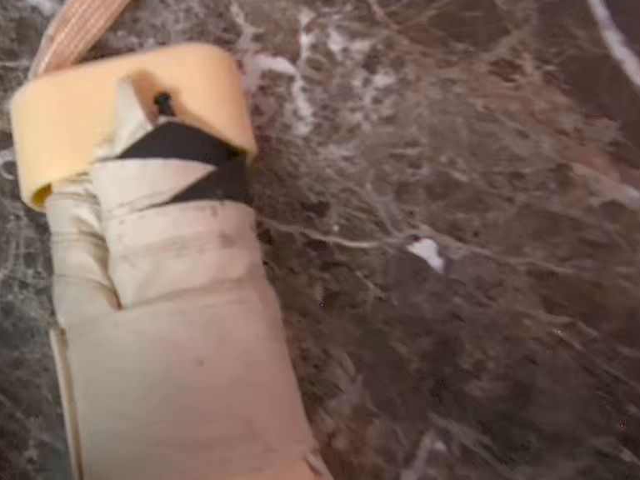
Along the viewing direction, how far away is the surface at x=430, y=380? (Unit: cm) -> 14.1 cm.
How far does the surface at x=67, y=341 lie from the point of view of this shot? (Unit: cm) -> 10.5 cm.
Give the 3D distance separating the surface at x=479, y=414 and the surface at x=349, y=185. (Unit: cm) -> 6.0 cm.
